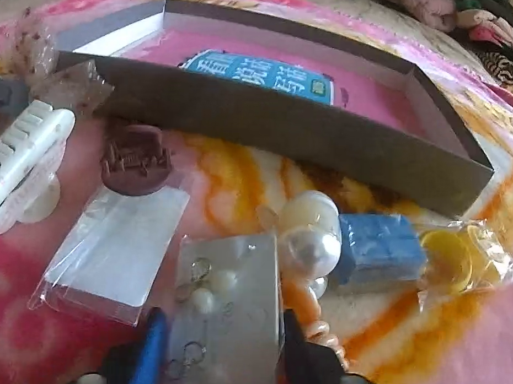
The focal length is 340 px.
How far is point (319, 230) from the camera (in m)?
0.121
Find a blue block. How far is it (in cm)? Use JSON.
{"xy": [377, 247], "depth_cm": 13.5}
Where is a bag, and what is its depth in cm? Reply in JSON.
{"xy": [457, 258], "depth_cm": 14.9}
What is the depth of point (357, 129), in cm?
16.0
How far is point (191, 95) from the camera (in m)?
0.171
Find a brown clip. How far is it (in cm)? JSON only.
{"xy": [134, 165], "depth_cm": 13.1}
